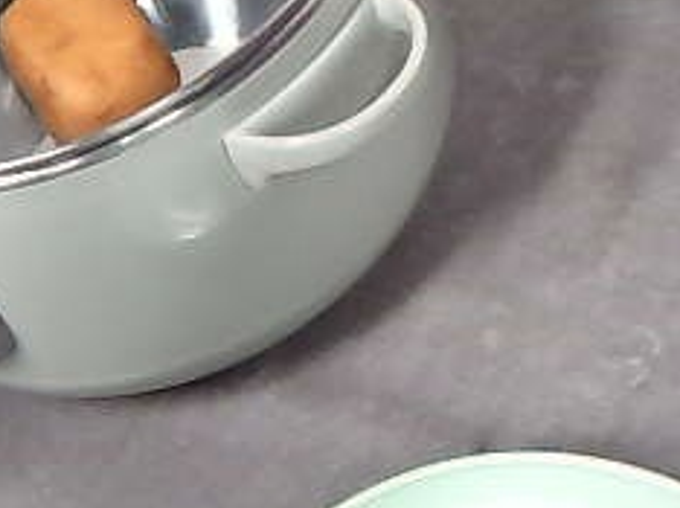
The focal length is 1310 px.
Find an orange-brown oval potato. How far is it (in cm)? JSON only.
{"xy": [85, 59], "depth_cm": 46.1}
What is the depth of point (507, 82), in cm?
52.4
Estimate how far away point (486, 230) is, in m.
0.481
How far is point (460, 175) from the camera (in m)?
0.501
